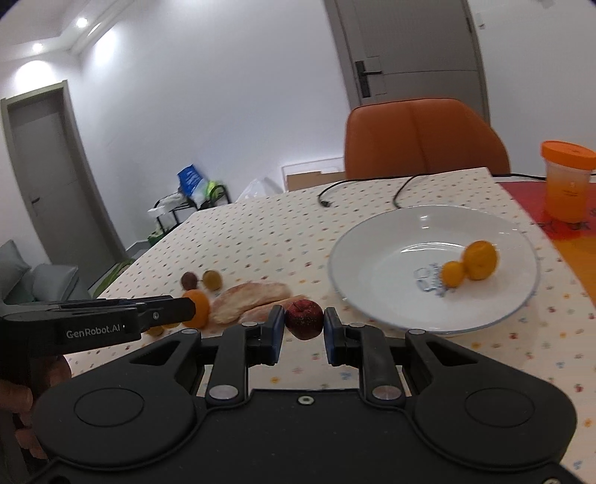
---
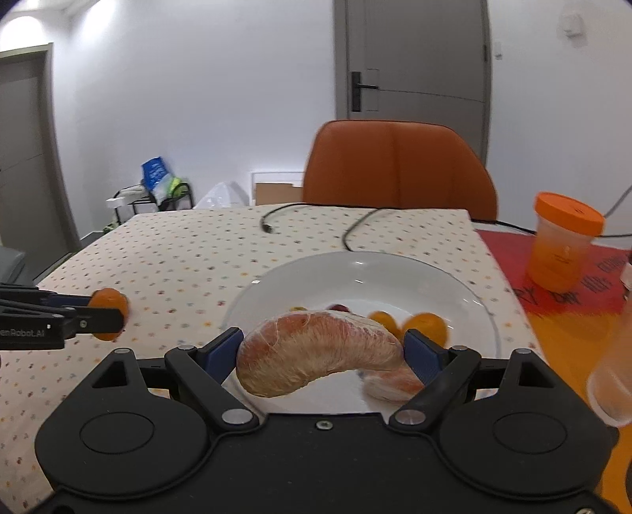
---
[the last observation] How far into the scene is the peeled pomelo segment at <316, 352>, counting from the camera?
That's 12.0 cm.
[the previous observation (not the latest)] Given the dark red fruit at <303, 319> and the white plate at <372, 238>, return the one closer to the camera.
The dark red fruit is in front.
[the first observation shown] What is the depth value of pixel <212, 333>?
Depth: 27.0 cm.
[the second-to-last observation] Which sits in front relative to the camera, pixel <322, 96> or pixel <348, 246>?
Pixel <348, 246> is nearer.
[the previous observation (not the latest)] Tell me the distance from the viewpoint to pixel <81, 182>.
Looks like 203.4 cm.
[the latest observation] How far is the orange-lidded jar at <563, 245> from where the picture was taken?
Its depth is about 26.2 cm.
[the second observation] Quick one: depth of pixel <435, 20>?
The camera is 114.1 cm from pixel <435, 20>.
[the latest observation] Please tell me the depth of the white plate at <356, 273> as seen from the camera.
I'd estimate 29.0 cm.
